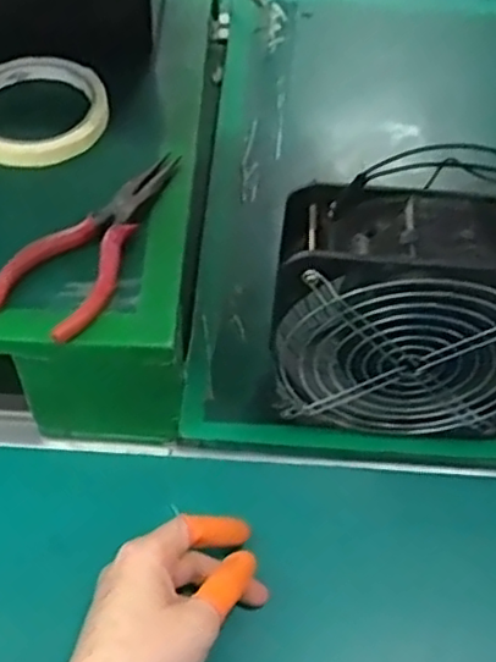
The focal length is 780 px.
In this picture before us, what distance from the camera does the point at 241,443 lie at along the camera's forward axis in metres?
0.482

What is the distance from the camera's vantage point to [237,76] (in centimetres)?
69.6

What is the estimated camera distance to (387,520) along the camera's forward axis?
46.6 centimetres

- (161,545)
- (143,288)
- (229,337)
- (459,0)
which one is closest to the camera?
(161,545)

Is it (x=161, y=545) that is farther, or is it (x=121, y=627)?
(x=161, y=545)

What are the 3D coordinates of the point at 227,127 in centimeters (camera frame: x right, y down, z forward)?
(-1.7, -16.5, 66.0)

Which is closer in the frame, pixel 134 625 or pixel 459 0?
pixel 134 625

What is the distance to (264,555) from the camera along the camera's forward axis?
0.442 m

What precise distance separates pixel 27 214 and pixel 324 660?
12.87 inches

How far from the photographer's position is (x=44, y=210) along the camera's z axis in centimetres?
52.1

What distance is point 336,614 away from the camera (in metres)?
0.428

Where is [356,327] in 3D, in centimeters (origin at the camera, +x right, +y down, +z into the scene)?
(5.4, -0.1, 39.6)

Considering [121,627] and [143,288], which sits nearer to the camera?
[121,627]

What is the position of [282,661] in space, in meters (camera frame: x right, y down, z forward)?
(0.019, 0.179, 0.407)

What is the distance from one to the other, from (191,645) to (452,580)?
0.174 m

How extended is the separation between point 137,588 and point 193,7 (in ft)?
1.410

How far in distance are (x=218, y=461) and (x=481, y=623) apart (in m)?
0.181

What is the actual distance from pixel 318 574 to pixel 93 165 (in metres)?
0.313

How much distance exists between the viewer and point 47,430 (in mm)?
480

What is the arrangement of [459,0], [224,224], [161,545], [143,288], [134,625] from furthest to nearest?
[459,0] > [224,224] > [143,288] > [161,545] > [134,625]

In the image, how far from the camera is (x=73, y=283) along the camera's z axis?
1.410 feet

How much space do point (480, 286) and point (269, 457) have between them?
17.8 centimetres

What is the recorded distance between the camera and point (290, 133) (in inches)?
25.66
